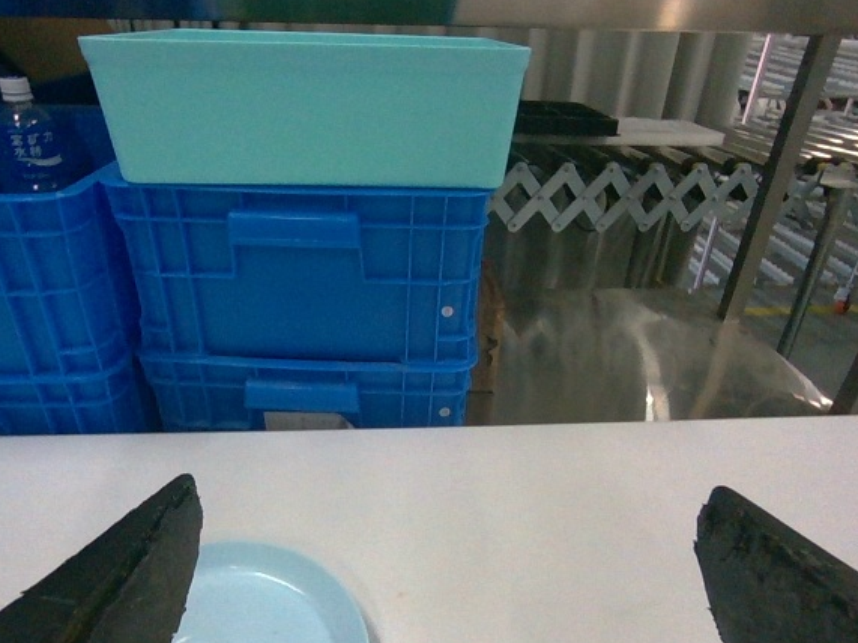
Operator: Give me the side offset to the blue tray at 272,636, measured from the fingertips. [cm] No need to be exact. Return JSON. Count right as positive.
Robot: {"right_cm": -8}
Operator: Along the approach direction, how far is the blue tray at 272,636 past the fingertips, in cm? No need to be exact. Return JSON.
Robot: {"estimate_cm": 15}
